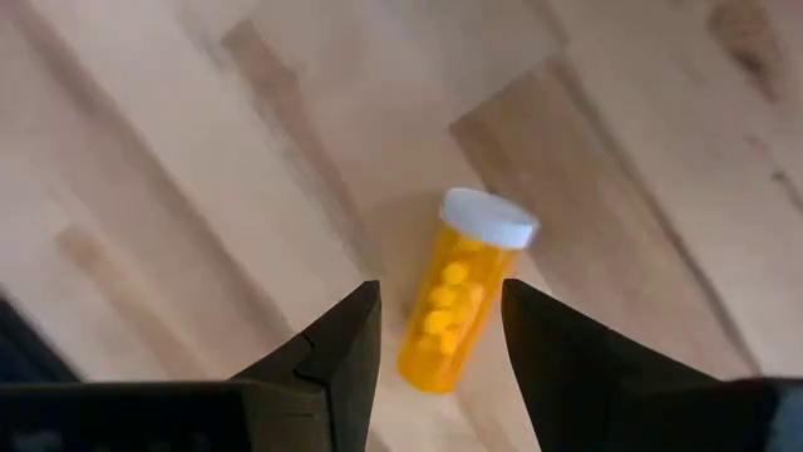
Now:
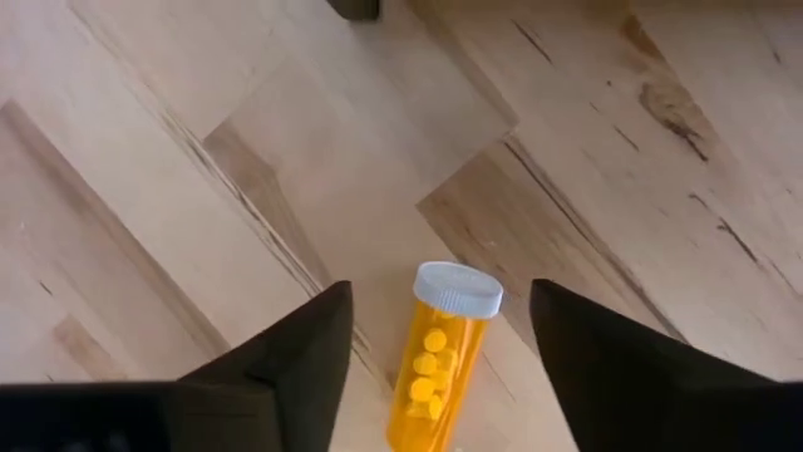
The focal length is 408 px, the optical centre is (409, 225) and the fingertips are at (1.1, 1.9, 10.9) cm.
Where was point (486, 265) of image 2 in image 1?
[517, 196]
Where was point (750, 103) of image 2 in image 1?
out of view
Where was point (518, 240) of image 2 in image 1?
[553, 173]
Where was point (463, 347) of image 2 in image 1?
[485, 280]
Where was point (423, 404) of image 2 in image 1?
[436, 338]
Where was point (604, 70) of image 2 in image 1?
out of view
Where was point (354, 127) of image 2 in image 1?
[387, 34]
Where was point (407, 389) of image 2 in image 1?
[421, 322]
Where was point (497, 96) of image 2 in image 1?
[550, 9]
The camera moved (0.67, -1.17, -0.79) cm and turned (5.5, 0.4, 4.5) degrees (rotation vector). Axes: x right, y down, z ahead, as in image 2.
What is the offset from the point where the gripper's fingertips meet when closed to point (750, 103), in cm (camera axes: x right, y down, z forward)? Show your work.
Match in image 1: out of view, so can't triangulate
Depth by eye ~ 11.9 cm
Right of the camera ~ 10.1 cm
Down from the camera ~ -3.6 cm
Offset = (right, down, depth) - fingertips = (10.1, -3.6, 11.9) - (1.1, 1.9, 10.9) = (9.0, -5.5, 1.0) cm
Is that point where the fingertips would close? no
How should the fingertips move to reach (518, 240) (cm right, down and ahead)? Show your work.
Match in image 1: (553, 173)
Lens distortion: small
With the camera's turn undone = (553, 173) rotated by (-5.5, -0.4, -4.5) degrees = (546, 202)
Shift in y = 202 - 240 = -38 px
Pixels from centre = 202 - 225 = -23 px
Depth = (focal length * move down - pixels from centre * move ahead) / shift = (408 * (-1.17) - (-23) * (-0.79)) / (-38) = (-477.36 - 18.17) / (-38) = -495.53 / (-38) = 13.0 cm
Right of the camera = (x - centre x) * depth / focal length = (518 - 409) * 13.0 / 408 = 3.5 cm
Down from the camera = (y - centre y) * depth / focal length = (240 - 225) * 13.0 / 408 = 0.5 cm
Offset = (right, down, depth) - fingertips = (3.5, 0.5, 13.0) - (1.1, 1.9, 10.9) = (2.4, -1.4, 2.1) cm
Is that point where the fingertips would close? no
